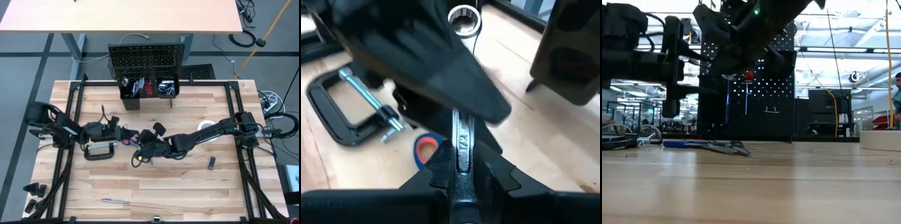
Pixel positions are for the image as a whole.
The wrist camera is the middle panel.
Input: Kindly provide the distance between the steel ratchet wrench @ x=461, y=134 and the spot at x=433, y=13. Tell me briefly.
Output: ~0.059 m
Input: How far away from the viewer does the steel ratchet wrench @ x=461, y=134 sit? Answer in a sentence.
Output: It's 0.097 m away.
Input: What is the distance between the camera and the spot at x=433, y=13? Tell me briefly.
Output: 0.095 m, roughly.
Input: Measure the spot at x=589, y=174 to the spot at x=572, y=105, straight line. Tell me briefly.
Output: About 0.109 m apart.
